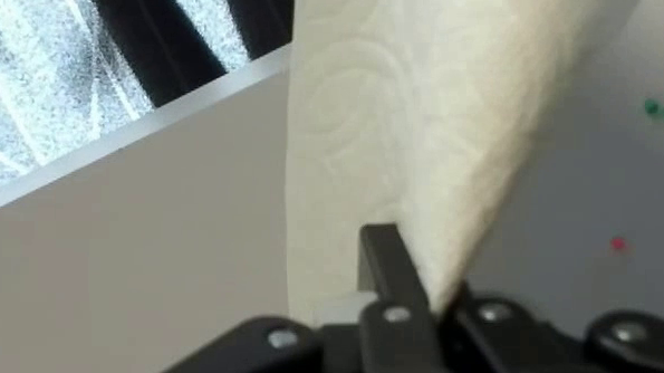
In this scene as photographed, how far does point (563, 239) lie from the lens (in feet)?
0.803

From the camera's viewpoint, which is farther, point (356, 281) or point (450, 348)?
point (356, 281)

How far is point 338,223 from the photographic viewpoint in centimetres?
17.6

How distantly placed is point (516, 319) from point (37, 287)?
0.635 feet

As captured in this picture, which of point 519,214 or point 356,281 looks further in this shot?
point 519,214

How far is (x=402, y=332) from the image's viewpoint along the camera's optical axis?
12.4 cm

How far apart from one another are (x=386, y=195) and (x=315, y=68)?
0.030m

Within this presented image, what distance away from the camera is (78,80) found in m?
1.314

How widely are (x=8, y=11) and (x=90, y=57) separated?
0.518ft

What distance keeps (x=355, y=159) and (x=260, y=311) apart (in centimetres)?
11.0

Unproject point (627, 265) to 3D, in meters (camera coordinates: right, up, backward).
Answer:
(0.084, -0.023, -0.245)

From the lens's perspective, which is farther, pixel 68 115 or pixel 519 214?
pixel 68 115

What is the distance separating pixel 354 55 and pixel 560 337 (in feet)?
0.226

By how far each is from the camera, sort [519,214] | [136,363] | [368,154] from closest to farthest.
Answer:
[368,154]
[519,214]
[136,363]

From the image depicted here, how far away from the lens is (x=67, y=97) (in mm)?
1326

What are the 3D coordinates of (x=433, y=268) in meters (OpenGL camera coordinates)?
(0.018, -0.014, -0.146)

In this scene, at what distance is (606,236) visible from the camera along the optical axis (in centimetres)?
24.3

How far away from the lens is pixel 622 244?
243 mm

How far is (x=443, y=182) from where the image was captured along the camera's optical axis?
0.146 m

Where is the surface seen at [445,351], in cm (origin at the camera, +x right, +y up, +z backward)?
(1.8, -2.6, -13.3)

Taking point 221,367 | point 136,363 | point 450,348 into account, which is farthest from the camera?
point 136,363

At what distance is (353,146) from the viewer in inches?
6.66

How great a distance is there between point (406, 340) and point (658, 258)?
0.146 m
